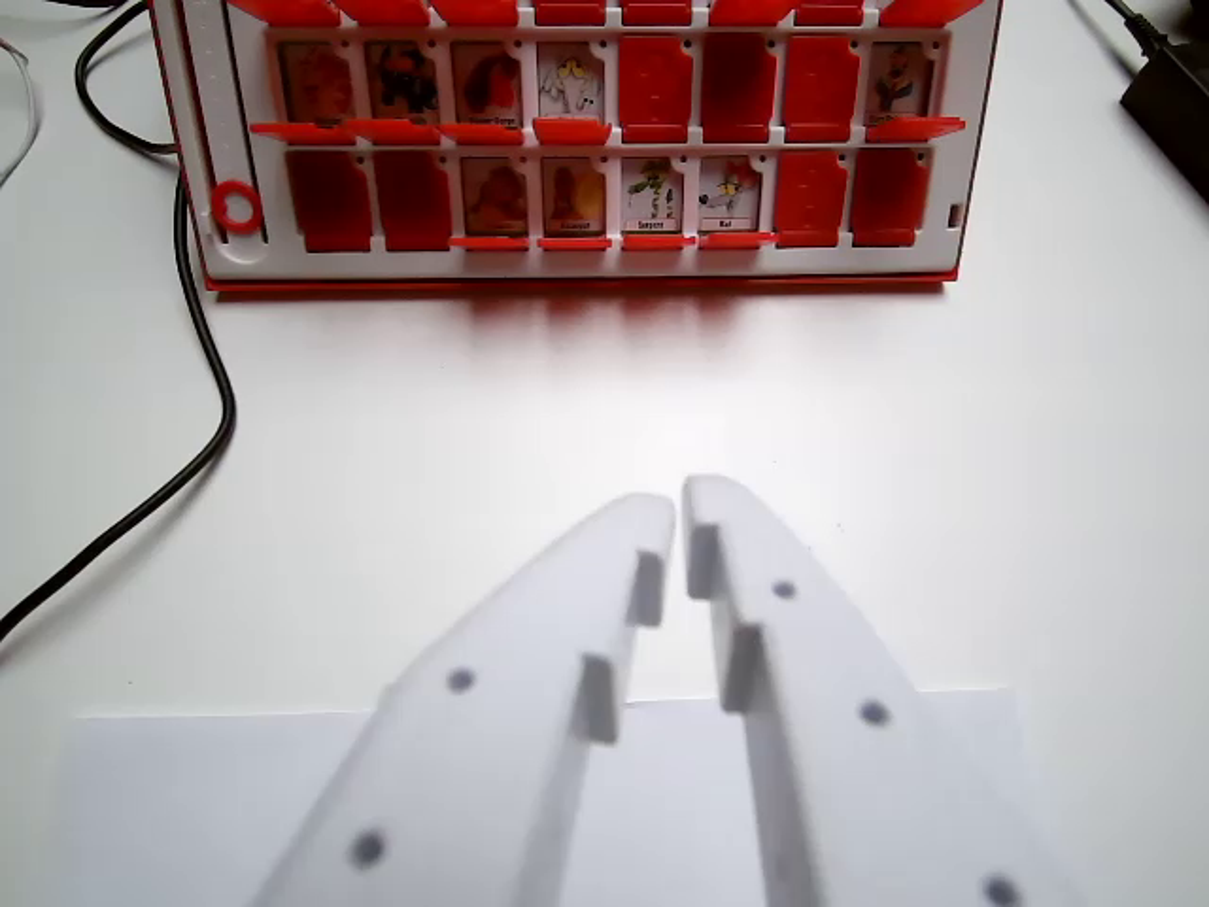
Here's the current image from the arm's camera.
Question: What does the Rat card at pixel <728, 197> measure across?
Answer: 23 mm

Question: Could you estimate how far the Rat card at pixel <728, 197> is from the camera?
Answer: 267 mm

